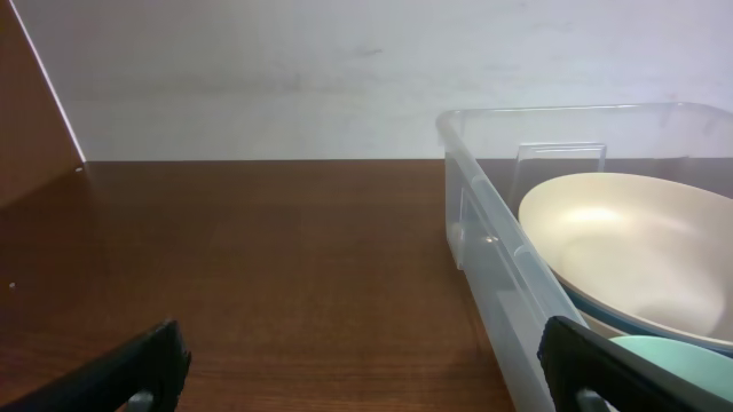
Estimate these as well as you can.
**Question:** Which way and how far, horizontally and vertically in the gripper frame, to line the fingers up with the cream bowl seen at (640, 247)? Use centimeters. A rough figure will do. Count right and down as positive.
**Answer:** (26, 11)

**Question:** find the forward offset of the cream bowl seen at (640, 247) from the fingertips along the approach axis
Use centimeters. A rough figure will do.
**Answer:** 22

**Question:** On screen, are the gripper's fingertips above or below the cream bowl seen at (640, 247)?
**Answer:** below

